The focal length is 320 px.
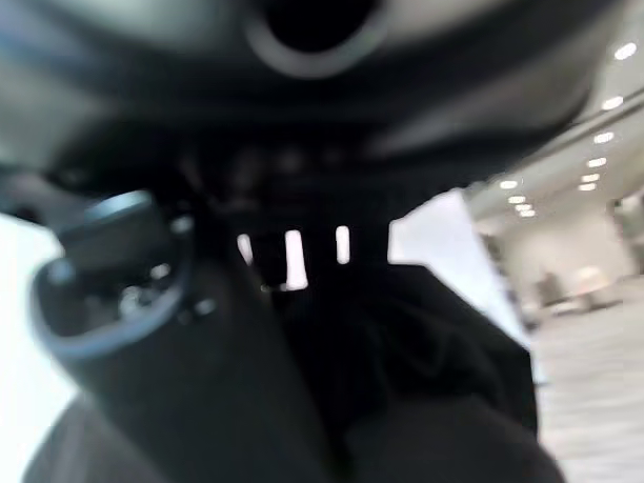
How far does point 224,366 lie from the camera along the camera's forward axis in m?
0.056

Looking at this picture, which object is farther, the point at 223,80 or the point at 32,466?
the point at 32,466

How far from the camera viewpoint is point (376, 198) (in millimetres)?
72

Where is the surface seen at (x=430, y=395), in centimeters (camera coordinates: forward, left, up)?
(7.4, -2.6, -3.6)

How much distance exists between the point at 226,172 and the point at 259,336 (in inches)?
1.29

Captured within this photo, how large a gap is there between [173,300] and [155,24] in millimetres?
41

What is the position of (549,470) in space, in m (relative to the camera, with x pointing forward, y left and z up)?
(0.073, -0.054, -0.054)

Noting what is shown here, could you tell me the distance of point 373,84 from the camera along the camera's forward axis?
0.052 meters

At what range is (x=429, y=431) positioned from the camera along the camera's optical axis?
69mm

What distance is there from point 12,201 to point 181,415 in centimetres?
5.1

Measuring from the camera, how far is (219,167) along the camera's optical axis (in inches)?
2.38

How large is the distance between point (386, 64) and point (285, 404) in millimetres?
63

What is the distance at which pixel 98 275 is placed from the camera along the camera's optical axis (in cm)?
6.1

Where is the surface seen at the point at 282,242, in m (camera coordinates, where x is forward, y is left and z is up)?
(0.121, 0.015, 0.000)

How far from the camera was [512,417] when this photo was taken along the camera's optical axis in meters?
0.081

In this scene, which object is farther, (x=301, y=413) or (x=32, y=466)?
(x=32, y=466)

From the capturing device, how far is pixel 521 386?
0.087 meters

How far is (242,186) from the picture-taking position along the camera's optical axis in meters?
0.064

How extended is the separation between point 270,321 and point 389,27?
5.7cm

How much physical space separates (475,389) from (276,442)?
0.050 m

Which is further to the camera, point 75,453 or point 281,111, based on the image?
point 75,453
